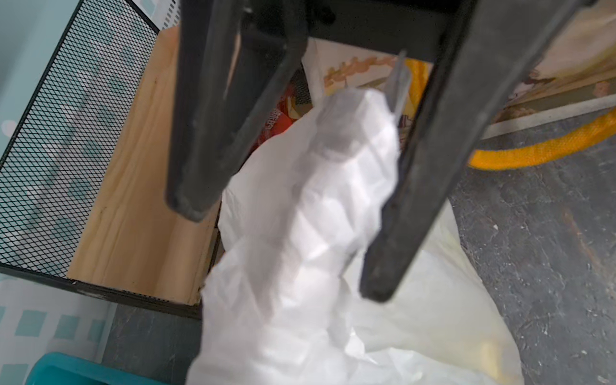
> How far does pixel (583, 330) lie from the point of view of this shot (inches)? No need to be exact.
12 inches
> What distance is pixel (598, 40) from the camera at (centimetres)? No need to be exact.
24 centimetres
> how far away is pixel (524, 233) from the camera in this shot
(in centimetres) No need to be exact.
33 centimetres
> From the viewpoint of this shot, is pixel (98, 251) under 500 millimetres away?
yes
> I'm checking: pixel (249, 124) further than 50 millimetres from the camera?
yes
